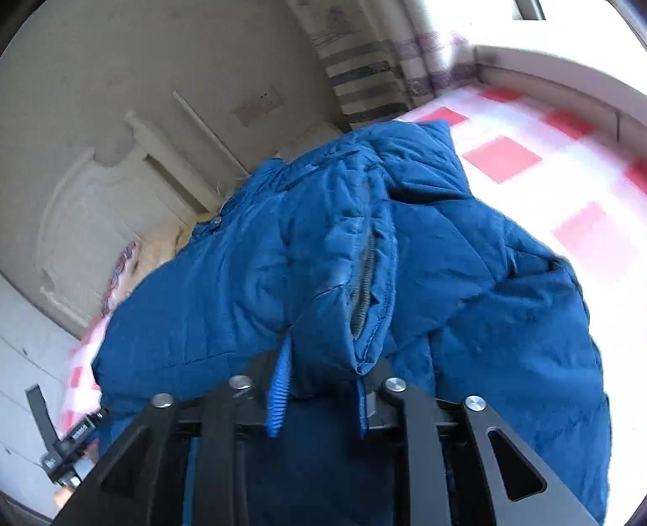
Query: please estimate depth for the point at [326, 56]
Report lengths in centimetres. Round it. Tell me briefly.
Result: 54 centimeters or so.
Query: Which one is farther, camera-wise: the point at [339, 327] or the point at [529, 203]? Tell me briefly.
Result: Looks like the point at [529, 203].
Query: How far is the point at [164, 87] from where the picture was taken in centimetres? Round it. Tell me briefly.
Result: Around 68 centimeters.
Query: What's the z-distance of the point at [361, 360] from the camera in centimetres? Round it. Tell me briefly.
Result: It's about 10 centimeters away.
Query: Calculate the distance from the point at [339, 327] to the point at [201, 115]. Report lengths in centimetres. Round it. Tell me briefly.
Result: The distance is about 103 centimeters.
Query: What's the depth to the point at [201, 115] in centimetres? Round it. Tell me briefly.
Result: Around 80 centimeters.
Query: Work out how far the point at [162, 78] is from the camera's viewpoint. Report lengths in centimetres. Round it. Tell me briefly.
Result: That's 65 centimeters.
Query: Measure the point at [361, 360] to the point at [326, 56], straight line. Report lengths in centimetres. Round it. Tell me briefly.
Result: My estimate is 75 centimeters.
